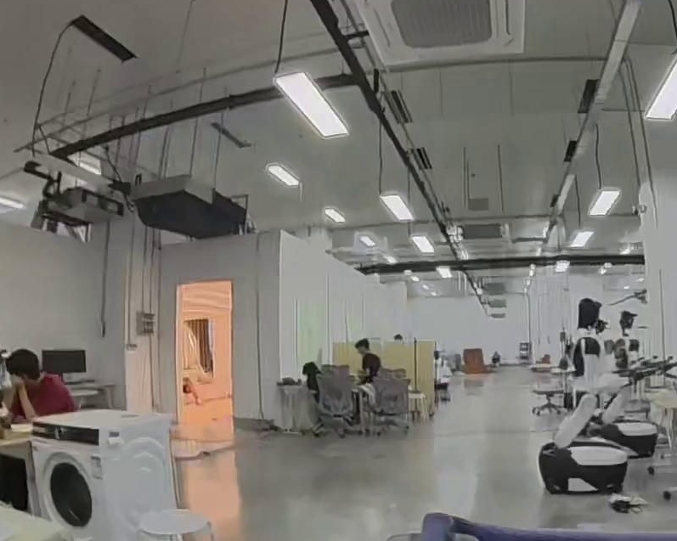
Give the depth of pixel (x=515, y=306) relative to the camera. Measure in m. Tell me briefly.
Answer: Looks like 7.96 m.
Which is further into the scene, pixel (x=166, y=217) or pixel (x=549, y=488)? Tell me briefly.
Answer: That would be pixel (x=166, y=217).
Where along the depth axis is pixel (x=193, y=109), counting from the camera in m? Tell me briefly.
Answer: Close to 4.94 m.
